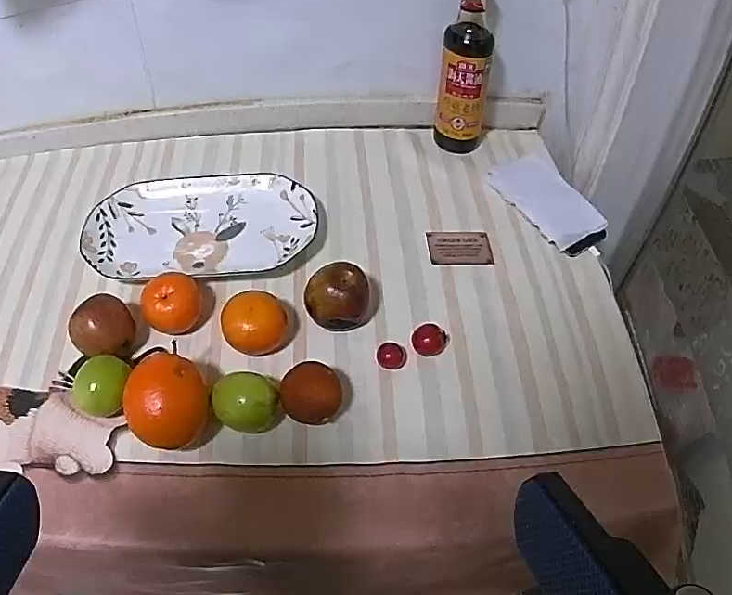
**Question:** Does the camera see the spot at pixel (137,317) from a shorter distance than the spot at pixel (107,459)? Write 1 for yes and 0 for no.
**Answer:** 0

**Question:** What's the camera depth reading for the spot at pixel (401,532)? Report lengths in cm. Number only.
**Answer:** 45.5

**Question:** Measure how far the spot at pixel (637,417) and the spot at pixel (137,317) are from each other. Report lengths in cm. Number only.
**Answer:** 53.0

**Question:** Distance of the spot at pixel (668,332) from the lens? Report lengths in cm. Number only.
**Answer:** 71.1

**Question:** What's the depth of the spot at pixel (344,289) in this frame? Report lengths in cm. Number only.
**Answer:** 53.9

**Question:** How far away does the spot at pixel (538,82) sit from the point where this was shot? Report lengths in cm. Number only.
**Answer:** 74.9

